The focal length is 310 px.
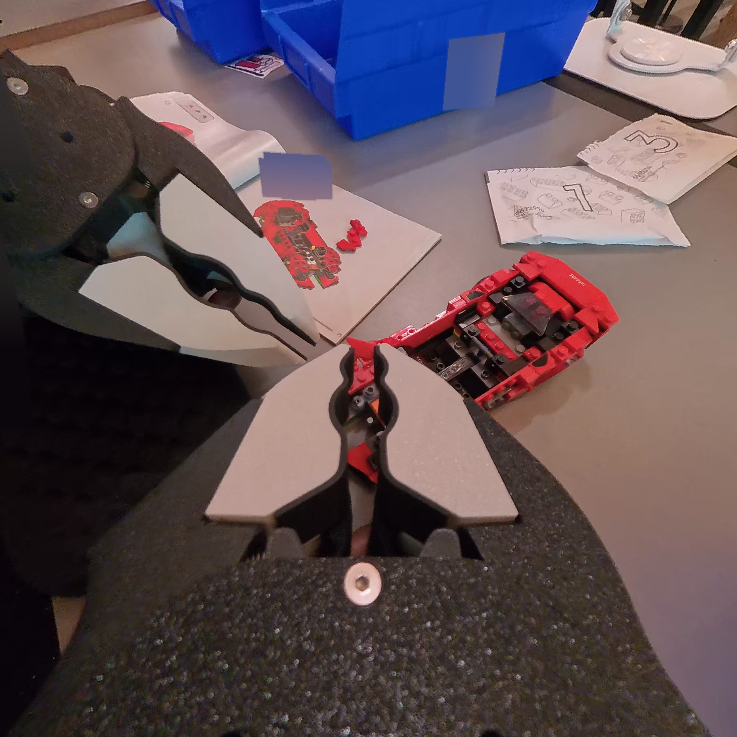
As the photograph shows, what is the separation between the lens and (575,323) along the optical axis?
17.2 centimetres

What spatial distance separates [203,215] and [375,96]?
0.819 feet

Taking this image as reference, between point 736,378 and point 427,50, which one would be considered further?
point 427,50

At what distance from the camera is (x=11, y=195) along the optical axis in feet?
0.37

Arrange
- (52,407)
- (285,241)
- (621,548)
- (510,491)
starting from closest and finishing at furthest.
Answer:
1. (510,491)
2. (621,548)
3. (52,407)
4. (285,241)

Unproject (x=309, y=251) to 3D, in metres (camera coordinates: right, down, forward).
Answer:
(-0.047, -0.092, 0.246)

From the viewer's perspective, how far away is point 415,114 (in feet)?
1.05

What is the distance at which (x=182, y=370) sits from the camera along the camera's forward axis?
18.2cm

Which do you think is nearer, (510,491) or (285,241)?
(510,491)

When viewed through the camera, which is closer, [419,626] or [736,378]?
[419,626]

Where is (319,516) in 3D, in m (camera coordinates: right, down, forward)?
(-0.011, 0.034, 0.071)

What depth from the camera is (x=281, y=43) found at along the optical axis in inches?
12.88

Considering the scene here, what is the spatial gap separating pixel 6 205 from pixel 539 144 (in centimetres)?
38.5

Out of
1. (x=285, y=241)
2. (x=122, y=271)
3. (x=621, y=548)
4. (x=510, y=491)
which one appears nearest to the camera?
(x=510, y=491)

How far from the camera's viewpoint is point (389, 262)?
0.24 meters

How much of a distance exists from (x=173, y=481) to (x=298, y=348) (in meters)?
0.14

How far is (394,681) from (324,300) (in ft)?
0.68

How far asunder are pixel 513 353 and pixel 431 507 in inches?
5.52

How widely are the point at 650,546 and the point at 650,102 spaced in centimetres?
42.6

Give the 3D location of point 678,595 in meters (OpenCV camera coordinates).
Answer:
(0.137, 0.101, 0.138)

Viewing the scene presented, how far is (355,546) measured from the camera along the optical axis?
6.00 inches

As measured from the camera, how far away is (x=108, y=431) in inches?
6.49

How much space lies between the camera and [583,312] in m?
0.17
